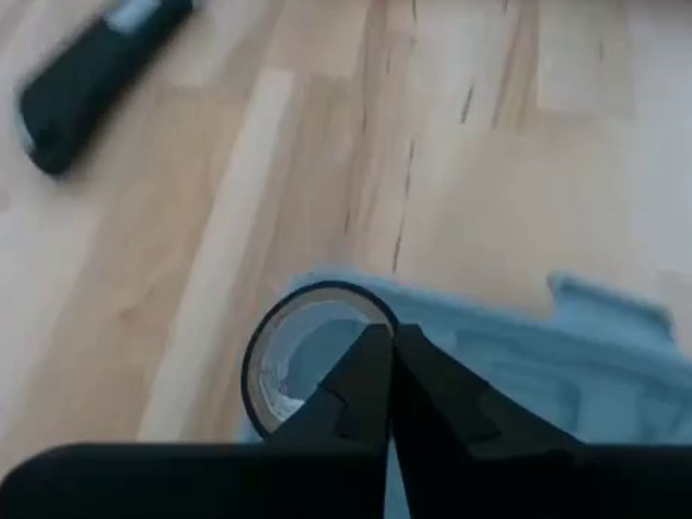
Input: What distance is the surface at (616, 480) from the camera at? A rough figure will do.
Output: 35 mm
Input: Which has more distance from the camera: the surface at (48, 430) or the surface at (327, 94)?
Output: the surface at (327, 94)
Input: How far is the surface at (238, 196) to the surface at (101, 50)? A rough figure will do.
Output: 91 mm
